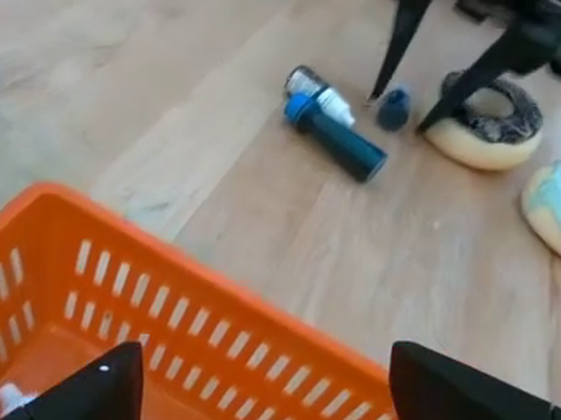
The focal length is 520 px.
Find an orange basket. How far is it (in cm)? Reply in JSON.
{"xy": [268, 408], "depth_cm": 17.4}
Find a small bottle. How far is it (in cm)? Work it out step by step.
Pixel: (306, 83)
Endpoints: (289, 75), (350, 109)
Size in pixels = √((350 − 289)² + (109 − 75)²) = 70 px
True size ≈ 4.4 cm
Distance from the camera = focal length × true size ÷ size in pixels = 520 × 4.4 ÷ 70 = 32.7 cm
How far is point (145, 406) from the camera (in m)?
0.183
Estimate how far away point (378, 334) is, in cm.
23.4
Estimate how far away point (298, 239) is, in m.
0.255
